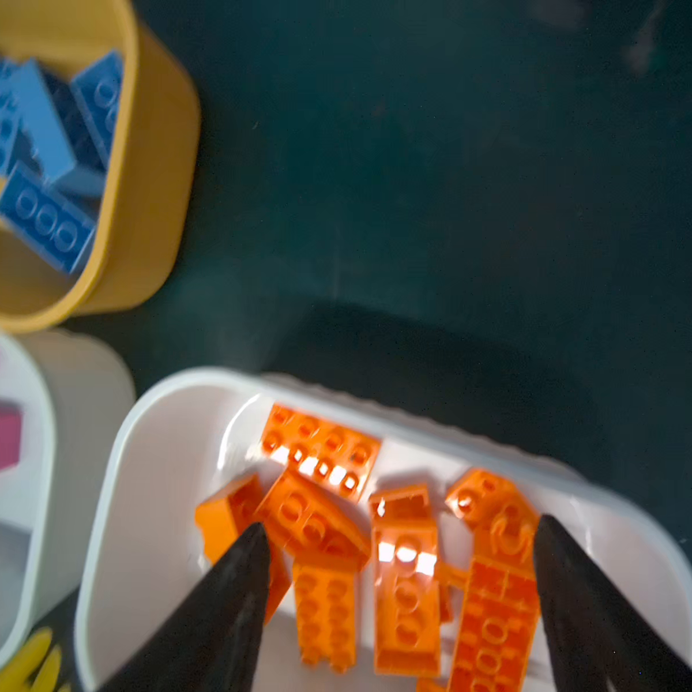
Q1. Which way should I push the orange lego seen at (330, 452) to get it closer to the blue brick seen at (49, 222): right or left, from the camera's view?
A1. left

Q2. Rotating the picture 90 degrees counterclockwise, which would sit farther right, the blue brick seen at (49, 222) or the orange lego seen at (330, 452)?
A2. the orange lego

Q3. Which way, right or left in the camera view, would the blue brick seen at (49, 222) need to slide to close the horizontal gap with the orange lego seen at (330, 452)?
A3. right

